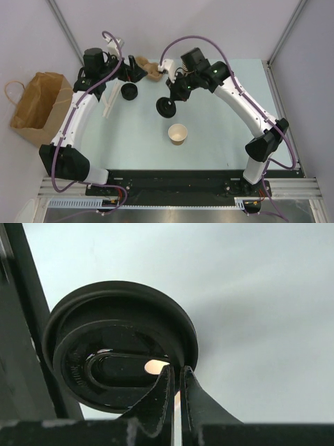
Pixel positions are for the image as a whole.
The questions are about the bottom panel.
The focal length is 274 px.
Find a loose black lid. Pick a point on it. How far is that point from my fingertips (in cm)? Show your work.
Where the fingertips would meet: at (177, 369), depth ≈ 14.9 cm
Loose black lid: at (121, 344), depth ≈ 15.4 cm
Forward = object depth - fingertip depth = 15.4 - 14.9 = 0.5 cm
Right of the fingertips ≈ -3.2 cm
Down from the fingertips ≈ -1.4 cm
Total distance = √(forward² + right² + down²) = √(0.5² + (-3.2)² + (-1.4)²) = 3.5 cm
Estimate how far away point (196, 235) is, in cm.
40.9
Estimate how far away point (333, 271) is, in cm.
39.6
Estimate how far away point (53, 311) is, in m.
0.15
